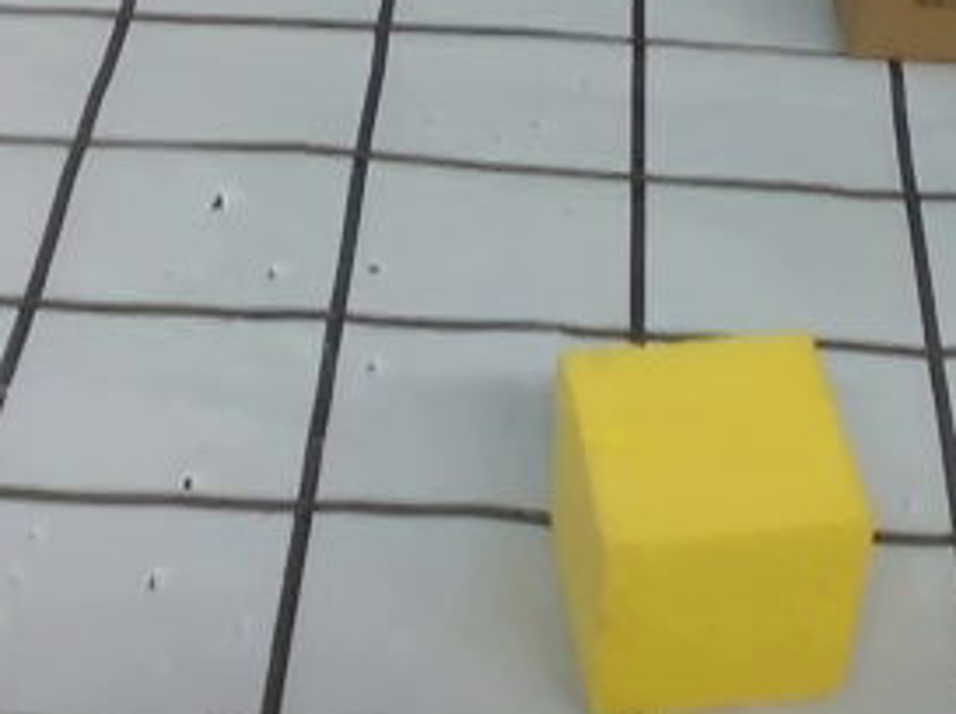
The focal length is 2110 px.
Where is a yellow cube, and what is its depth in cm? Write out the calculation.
Position in the image: (712, 519)
Edge pixels: (692, 342), (732, 704)
Apparent size = sqrt((732 - 692)^2 + (704 - 342)^2) = 364 px
Real size ≈ 5.1 cm
Distance from the camera = focal length * real size / apparent size = 2110 * 5.1 / 364 = 29.6 cm
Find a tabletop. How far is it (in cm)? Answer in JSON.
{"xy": [50, 271], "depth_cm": 36.2}
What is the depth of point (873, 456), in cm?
34.0
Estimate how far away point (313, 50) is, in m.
0.42
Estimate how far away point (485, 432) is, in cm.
33.9
